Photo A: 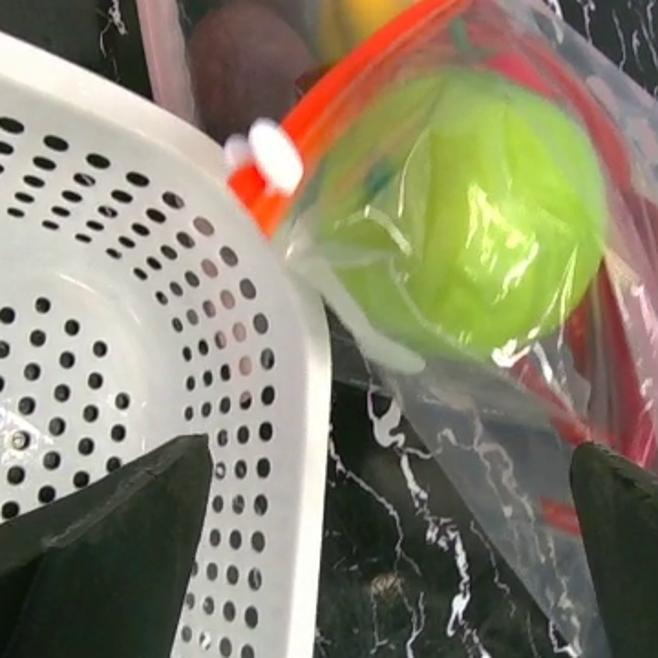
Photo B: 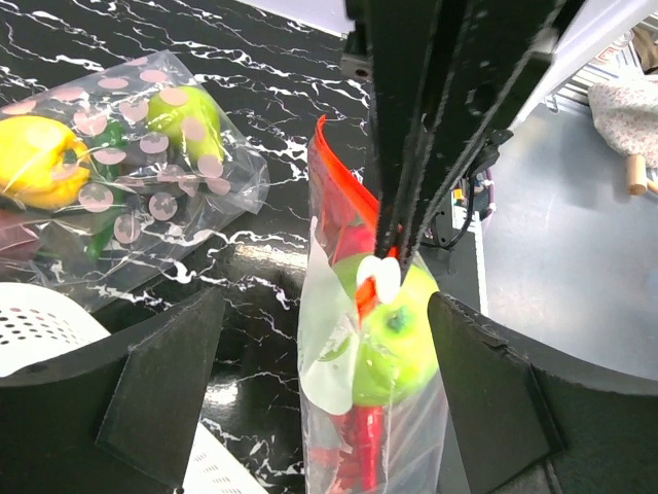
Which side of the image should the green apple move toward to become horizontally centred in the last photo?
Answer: right
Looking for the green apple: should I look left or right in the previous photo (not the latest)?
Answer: right
